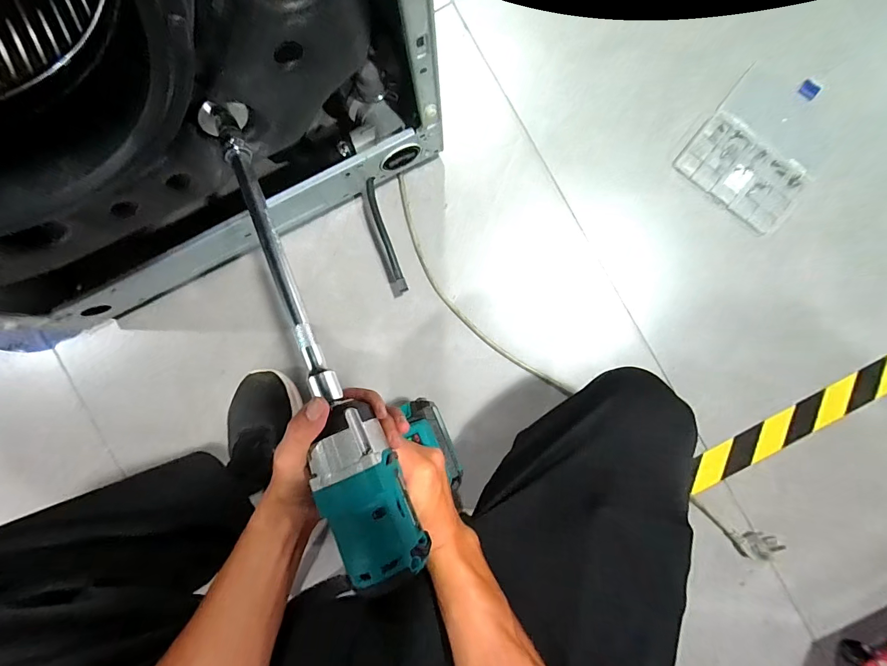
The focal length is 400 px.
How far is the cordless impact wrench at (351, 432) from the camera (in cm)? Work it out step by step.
Opposite edges: (226, 107), (388, 588)
Real size across the line of sight ≈ 45.8 cm
Apparent size = sqrt((388 - 226)^2 + (588 - 107)^2) = 508 px
Depth = focal length * real size / apparent size = 400 * 45.8 / 508 = 36.1 cm
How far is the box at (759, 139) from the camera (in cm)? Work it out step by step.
Opposite edges: (811, 79), (718, 204)
Real size across the line of sight ≈ 22.6 cm
Apparent size = sqrt((811 - 718)^2 + (204 - 79)^2) = 156 px
Depth = focal length * real size / apparent size = 400 * 22.6 / 156 = 57.9 cm
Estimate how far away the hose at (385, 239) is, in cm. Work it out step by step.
Opposite edges: (366, 181), (402, 294)
Real size across the line of sight ≈ 16.9 cm
Apparent size = sqrt((402 - 366)^2 + (294 - 181)^2) = 119 px
Depth = focal length * real size / apparent size = 400 * 16.9 / 119 = 56.8 cm
